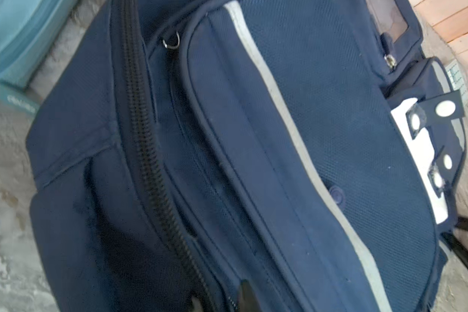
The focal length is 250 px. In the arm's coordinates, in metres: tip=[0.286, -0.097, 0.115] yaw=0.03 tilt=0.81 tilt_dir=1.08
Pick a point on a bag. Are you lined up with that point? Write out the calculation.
Bag: pixel (246, 137)
Going straight down, the gripper lands at: (218, 296)
Offset right in the picture ≈ 0.018 m
Offset up in the picture ≈ 0.060 m
Picture right, in the arm's axes = (cos(yaw), sin(yaw)) = (cos(0.03), sin(0.03)) = (1.000, 0.030)
Picture up, in the arm's axes = (-sin(yaw), cos(yaw)) = (-0.030, 1.000)
Move = offset right × picture right + offset up × picture up = 0.018 × (1.000, 0.030) + 0.060 × (-0.030, 1.000) = (0.016, 0.061) m
Goal = tip + move = (0.286, -0.097) + (0.016, 0.061) = (0.302, -0.036) m
Distance to move = √(0.016² + 0.061²) = 0.063 m
Lined up (within 0.02 m)? 0.063 ≥ 0.02, so no
